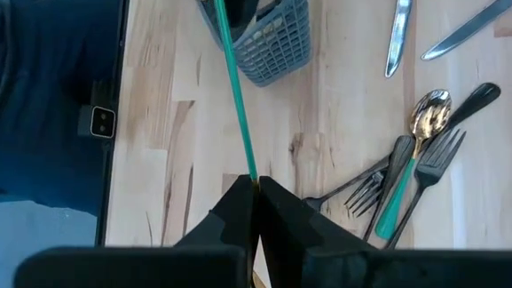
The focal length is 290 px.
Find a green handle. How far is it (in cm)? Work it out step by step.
Pixel: (385, 228)
Opposite edges: (381, 237), (415, 161)
Size in pixels = sqrt((415 - 381)^2 + (237 - 161)^2) = 83 px
Physical size ≈ 9.2 cm
Depth = focal length * physical size / size in pixels = 290 * 9.2 / 83 = 32.1 cm
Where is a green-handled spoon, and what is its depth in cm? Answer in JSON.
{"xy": [430, 114], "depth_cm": 30.6}
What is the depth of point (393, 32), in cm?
34.5
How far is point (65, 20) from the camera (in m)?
0.665
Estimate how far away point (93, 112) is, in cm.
41.8
